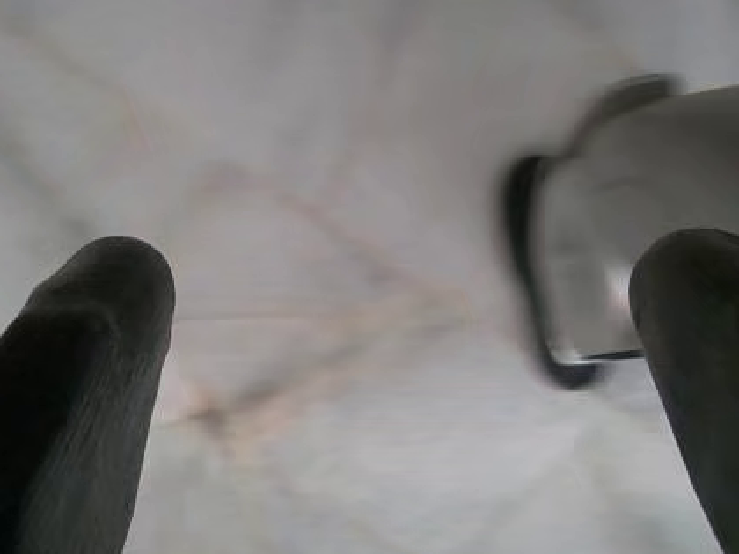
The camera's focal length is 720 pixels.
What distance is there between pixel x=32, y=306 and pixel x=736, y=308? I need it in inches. approximately 3 inches
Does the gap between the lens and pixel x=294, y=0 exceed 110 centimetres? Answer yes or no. no
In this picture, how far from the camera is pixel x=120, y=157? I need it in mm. approximately 611 millimetres
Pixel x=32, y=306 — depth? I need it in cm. approximately 8 centimetres
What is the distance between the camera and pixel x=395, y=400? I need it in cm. approximately 61 centimetres
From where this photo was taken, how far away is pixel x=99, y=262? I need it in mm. approximately 89 millimetres
